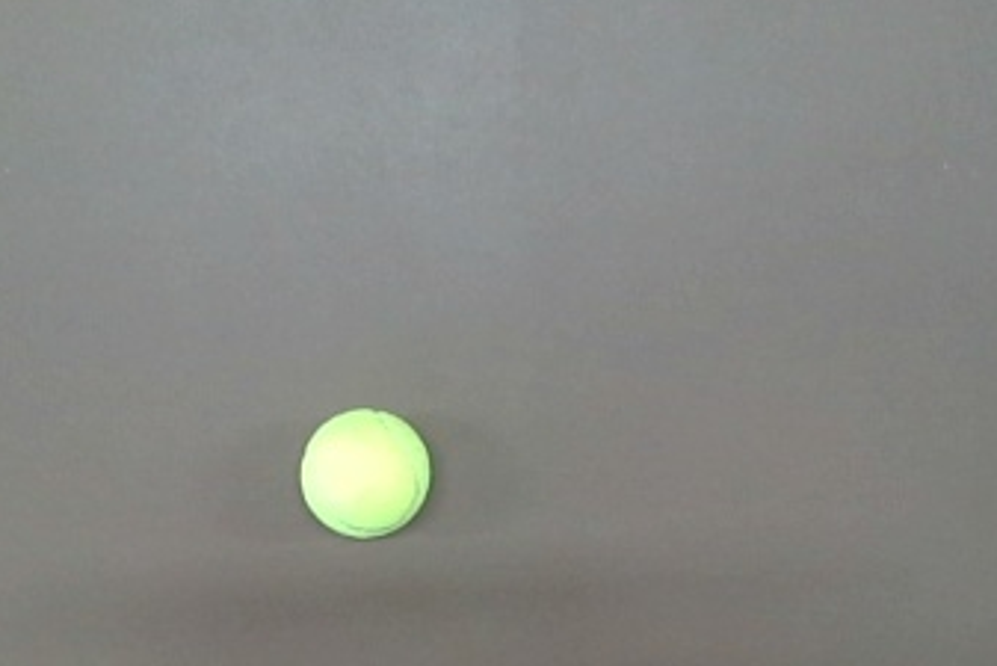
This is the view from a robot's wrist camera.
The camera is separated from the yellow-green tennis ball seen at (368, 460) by 568 mm.
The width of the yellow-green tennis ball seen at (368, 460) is 64 mm.
